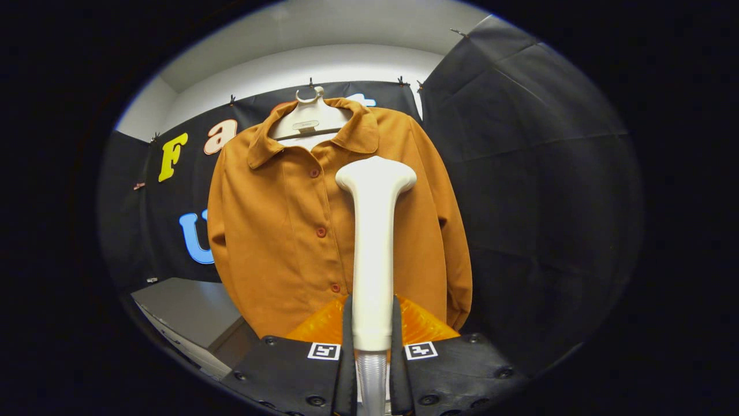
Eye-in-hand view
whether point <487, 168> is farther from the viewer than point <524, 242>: yes
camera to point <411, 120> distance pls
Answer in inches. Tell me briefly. Somewhere near 12.8 inches.
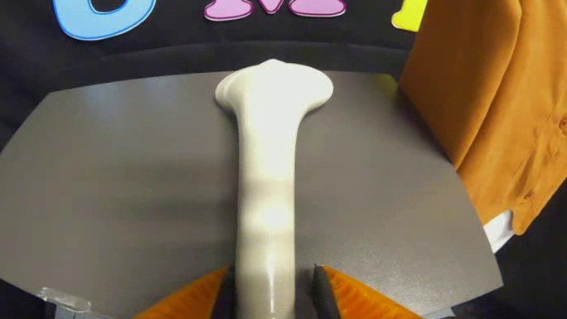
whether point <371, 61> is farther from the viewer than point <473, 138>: yes
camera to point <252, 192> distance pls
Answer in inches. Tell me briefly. Somewhere near 6.5 inches.
